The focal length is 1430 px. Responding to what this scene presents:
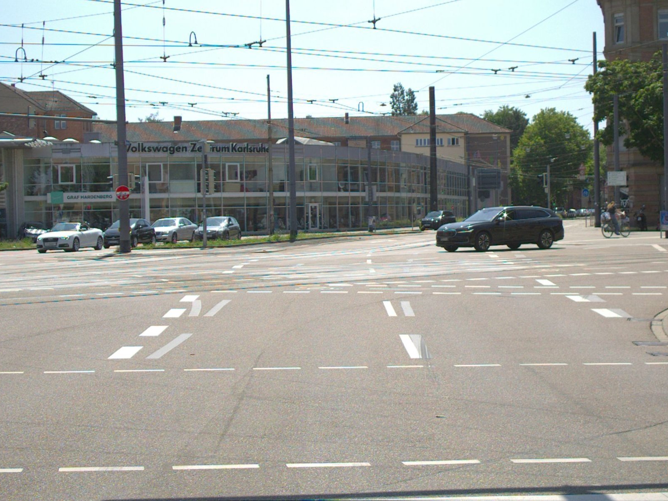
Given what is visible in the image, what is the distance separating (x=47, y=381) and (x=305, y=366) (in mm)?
2834

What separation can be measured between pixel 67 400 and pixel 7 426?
1.64m

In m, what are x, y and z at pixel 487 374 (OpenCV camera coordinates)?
(1.53, 1.23, 14.31)

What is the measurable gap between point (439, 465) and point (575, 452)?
1.06 meters

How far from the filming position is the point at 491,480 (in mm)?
8458

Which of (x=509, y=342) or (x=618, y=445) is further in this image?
(x=509, y=342)

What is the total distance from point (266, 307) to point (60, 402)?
442 inches

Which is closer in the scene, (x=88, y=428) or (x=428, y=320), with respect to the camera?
(x=88, y=428)

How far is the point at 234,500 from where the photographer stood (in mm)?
7789

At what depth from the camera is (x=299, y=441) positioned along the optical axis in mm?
9843

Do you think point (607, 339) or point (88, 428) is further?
point (607, 339)

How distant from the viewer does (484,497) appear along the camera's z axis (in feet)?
26.1

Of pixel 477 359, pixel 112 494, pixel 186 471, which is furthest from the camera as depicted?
pixel 477 359

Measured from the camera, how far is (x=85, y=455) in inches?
363

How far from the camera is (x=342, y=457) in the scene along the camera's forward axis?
362 inches

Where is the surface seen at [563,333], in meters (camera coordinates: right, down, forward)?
(3.03, 1.09, 18.97)

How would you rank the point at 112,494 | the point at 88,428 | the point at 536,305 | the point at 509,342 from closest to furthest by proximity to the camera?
the point at 112,494 < the point at 88,428 < the point at 509,342 < the point at 536,305

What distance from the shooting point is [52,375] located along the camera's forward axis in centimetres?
1424

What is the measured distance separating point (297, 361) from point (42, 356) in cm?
296

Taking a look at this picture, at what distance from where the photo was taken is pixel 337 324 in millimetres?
20511

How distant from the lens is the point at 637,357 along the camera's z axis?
16.0 m

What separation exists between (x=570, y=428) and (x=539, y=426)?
32 cm

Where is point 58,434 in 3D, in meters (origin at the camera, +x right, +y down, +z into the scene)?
(-1.97, 1.31, 10.21)
